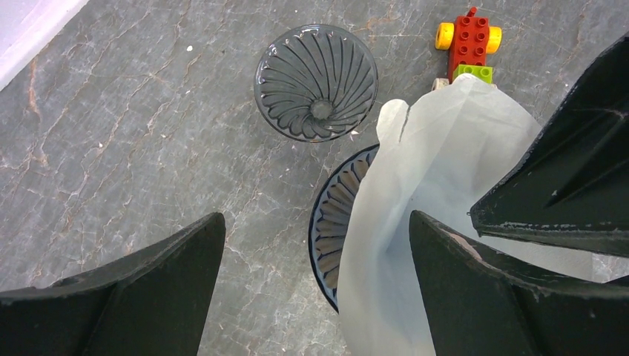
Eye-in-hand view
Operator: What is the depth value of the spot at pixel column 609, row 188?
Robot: 8.8 cm
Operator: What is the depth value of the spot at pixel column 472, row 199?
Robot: 14.7 cm
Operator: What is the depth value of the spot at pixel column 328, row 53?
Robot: 30.5 cm
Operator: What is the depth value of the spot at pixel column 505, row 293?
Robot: 7.2 cm
